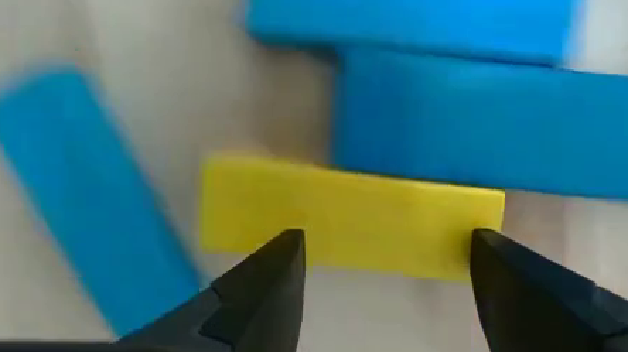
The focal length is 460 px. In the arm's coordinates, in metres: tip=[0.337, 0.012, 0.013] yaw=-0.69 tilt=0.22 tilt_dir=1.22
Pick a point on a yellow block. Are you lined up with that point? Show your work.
Yellow block: pixel (350, 212)
Going straight down, the gripper lands at: (387, 245)
Gap right in the image ~ -0.008 m
Gap up in the image ~ 0.009 m
Image right, in the arm's axes = (cos(yaw), sin(yaw)) = (cos(-0.69), sin(-0.69)) = (0.771, -0.637)
Image up, in the arm's axes = (-sin(yaw), cos(yaw)) = (0.637, 0.771)
Move = gap right * image right + gap up * image up = -0.008 * (0.771, -0.637) + 0.009 * (0.637, 0.771) = (0.000, 0.012) m
Goal = tip + move = (0.337, 0.012) + (0.000, 0.012) = (0.337, 0.024) m
Distance to move = sqrt(0.000**2 + 0.012**2) = 0.012 m
Lined up (within 0.02 m)? 0.012 < 0.02, so yes
